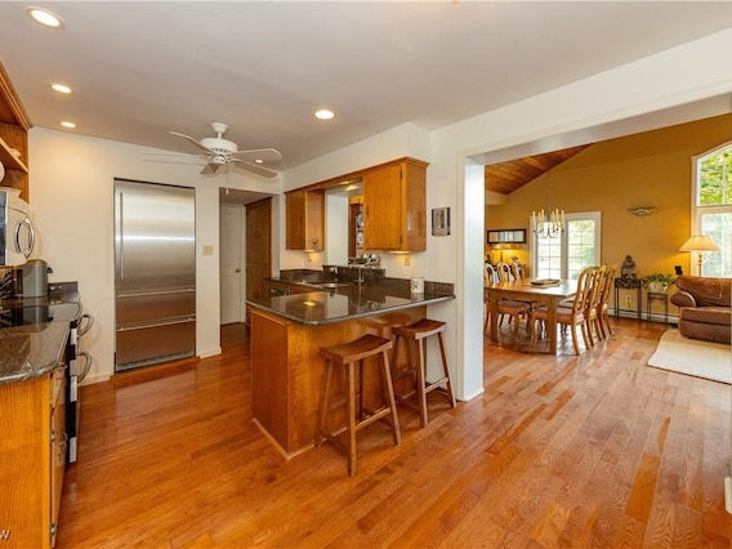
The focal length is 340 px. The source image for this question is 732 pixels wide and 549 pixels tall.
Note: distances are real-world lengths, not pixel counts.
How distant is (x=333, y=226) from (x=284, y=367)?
2533mm

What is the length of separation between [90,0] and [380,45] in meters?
1.35

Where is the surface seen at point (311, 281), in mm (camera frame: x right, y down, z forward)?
(-740, 94, 4442)

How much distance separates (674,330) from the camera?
550cm

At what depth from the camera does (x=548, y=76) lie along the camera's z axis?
2.21 meters

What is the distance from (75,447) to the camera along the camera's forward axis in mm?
1929

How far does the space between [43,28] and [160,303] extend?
259 cm

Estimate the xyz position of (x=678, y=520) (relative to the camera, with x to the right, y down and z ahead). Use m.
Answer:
(1.51, 1.19, 1.71)

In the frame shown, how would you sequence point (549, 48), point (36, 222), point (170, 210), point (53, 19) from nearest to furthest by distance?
point (53, 19), point (549, 48), point (36, 222), point (170, 210)

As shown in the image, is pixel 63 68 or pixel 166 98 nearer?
pixel 63 68

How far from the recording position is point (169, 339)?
3647 mm

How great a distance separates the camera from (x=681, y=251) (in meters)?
6.07

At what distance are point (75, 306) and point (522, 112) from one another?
3.55 metres

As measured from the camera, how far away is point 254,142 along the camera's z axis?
334 cm

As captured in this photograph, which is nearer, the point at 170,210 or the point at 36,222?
the point at 36,222

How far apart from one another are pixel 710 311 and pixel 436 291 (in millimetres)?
4324

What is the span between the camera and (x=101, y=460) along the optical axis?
2.01 m

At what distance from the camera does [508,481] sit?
6.43 feet

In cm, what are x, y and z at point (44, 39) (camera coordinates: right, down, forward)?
(-167, -122, 166)

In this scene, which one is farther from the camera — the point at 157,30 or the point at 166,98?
the point at 166,98

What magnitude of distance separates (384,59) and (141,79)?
5.08ft

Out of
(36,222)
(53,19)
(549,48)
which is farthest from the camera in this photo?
(36,222)

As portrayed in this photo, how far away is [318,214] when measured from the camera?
4.29 meters
